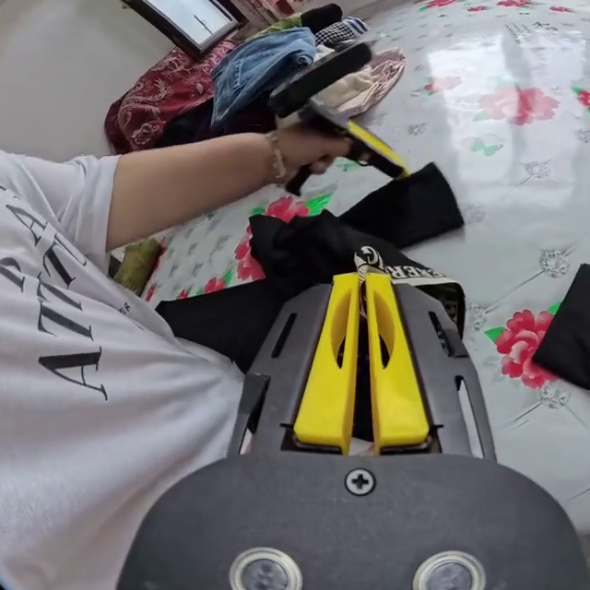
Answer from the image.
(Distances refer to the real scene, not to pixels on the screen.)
point x=504, y=139 / point x=499, y=246 distance: 9.0 in
extra depth of point x=504, y=139 over point x=548, y=252: 3.1 in
point x=457, y=214 distance to camera: 12.1 in
point x=523, y=108 distance from lens: 11.0 in
